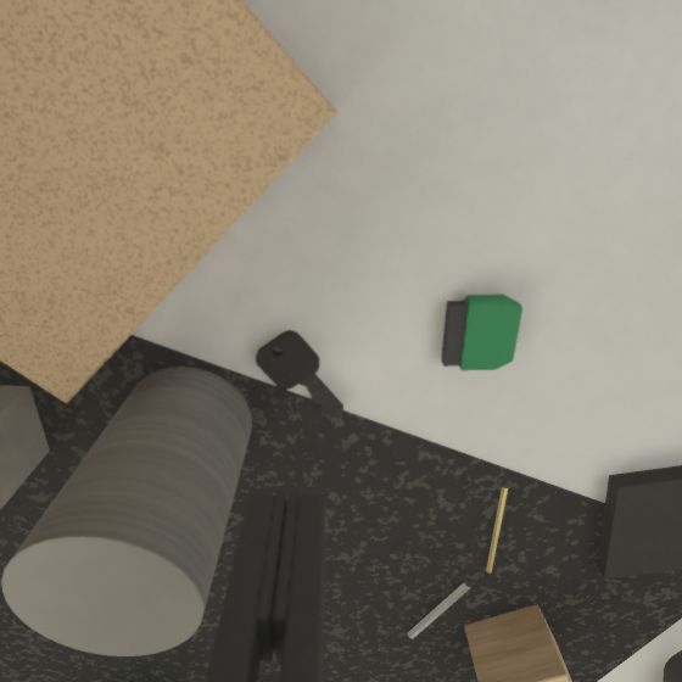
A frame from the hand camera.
For this image, determine the depth of the spot at pixel <397, 649>. Give it in cm. Round it. Leave out the unit. 28
What's the camera's distance to the key seen at <297, 369>, in cm? Round it. Leave out the unit. 18
distance from camera to the box seen at <128, 162>, in cm? Round it. Leave out the unit. 12
Could you estimate how far the plug seen at <481, 331> is from the camera, in cm? Round it. Leave out the unit. 17
is the cylinder seen at <138, 521> further away than 20 centimeters from cam no
How distant is the plug seen at <481, 331> from the box seen at <128, 162>, in cm? Round it. Leave out the unit. 13
Please determine how far apart the key seen at <297, 369> and the spot at pixel <534, 637> are. Give it in cm. Round it. Leave out the unit. 20
